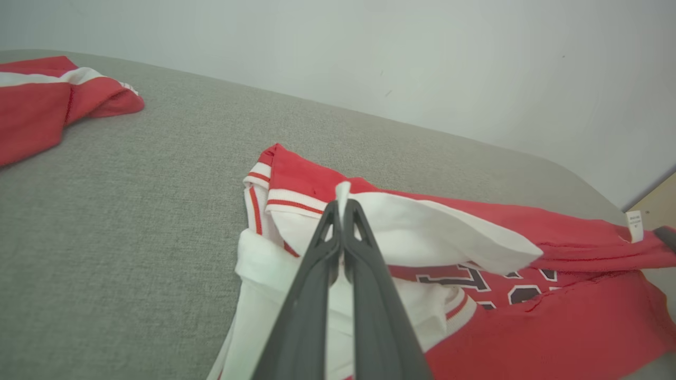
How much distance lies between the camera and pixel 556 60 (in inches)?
22.90

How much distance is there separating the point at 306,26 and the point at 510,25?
1.403 ft

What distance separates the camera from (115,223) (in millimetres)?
153

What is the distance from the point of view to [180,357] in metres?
0.122

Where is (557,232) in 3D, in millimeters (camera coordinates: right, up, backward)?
(218, -31, -246)

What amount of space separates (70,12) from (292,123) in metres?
0.466

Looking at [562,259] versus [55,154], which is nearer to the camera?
[55,154]

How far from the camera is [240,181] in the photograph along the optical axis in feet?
0.671

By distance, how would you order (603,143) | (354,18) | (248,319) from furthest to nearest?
(603,143) → (354,18) → (248,319)

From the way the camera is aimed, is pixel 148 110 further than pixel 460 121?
No

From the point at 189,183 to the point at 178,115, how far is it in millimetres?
103

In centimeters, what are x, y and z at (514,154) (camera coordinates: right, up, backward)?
(36.1, 9.7, -51.4)

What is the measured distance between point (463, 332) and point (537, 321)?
0.075m

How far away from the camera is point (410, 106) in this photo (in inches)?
23.82

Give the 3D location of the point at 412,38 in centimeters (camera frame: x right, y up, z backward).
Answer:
(15.0, 33.0, -50.9)

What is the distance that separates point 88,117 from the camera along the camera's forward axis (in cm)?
21.0

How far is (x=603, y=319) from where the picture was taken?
0.207 meters

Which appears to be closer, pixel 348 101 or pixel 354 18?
pixel 354 18

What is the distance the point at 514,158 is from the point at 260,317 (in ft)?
1.763

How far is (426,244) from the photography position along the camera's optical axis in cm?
15.8

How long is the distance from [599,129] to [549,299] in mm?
867

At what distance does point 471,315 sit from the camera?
163 millimetres

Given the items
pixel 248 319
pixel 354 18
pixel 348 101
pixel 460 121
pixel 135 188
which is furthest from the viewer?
pixel 460 121
